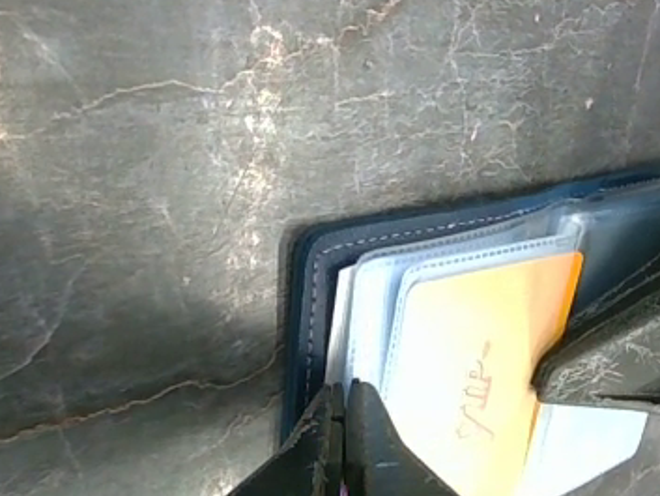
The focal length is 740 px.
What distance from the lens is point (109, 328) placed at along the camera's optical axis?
4.53 inches

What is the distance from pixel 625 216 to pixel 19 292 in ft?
0.51

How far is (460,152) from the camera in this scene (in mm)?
158

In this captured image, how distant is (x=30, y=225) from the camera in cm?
10.3

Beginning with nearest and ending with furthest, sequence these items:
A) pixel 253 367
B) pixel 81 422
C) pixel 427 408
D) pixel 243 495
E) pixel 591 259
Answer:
pixel 243 495, pixel 81 422, pixel 253 367, pixel 427 408, pixel 591 259

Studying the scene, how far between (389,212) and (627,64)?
0.289ft

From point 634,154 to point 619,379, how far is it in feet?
0.22

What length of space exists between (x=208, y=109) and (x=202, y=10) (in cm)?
1.4

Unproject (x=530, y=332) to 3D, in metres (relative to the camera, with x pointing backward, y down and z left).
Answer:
(-0.181, 0.021, -0.050)

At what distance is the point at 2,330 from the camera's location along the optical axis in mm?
104

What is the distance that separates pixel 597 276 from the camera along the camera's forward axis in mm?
195

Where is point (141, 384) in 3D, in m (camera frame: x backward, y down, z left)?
(-0.122, 0.023, 0.032)

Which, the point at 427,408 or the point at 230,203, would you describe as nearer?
the point at 230,203

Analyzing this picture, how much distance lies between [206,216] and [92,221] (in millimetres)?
19

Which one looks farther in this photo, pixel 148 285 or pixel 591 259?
pixel 591 259

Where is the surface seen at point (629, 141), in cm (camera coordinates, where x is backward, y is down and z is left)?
(-20.5, -3.0, -8.4)

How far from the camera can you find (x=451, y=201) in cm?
16.1

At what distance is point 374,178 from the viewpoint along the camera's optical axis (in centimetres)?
14.4

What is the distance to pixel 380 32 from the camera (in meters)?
0.13

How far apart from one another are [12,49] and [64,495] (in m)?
0.07

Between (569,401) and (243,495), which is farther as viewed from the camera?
(569,401)

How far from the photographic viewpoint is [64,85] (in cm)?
10.0

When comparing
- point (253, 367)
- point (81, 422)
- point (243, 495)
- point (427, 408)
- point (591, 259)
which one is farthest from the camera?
point (591, 259)
